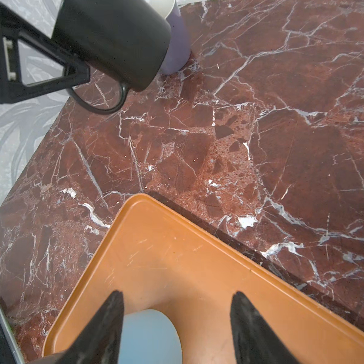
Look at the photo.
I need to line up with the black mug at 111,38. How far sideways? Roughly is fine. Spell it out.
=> left six centimetres
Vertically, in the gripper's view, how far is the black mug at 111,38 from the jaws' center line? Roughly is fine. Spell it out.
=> up eleven centimetres
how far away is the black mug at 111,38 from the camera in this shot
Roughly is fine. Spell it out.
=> nineteen centimetres
